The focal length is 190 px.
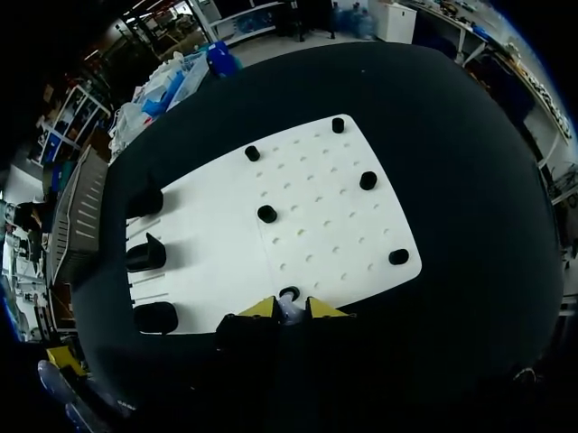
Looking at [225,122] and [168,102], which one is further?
[168,102]

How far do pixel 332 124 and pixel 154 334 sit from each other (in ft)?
0.959

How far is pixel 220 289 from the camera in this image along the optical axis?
0.143 metres

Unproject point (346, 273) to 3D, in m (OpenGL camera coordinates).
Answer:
(0.038, -0.034, -0.130)

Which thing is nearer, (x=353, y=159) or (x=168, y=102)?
(x=353, y=159)

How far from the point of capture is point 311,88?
0.188 m

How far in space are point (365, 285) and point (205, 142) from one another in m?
0.224

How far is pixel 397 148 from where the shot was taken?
15.1 cm

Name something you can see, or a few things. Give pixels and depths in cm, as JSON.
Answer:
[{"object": "small pale earbud", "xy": [289, 312], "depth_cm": 11.0}, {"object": "white board", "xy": [316, 207], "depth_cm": 14.4}]

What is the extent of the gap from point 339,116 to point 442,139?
11.9 cm

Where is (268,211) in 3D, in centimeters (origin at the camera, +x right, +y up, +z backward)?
(-1.8, 1.1, -14.0)

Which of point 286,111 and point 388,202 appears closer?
point 388,202

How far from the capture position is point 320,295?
12.9 cm

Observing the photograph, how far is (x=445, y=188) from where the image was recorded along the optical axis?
133 millimetres

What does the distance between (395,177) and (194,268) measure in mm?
195

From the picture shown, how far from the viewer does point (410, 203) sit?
0.138 m

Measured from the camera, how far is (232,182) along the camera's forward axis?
0.163m

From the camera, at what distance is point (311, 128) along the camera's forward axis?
161 mm
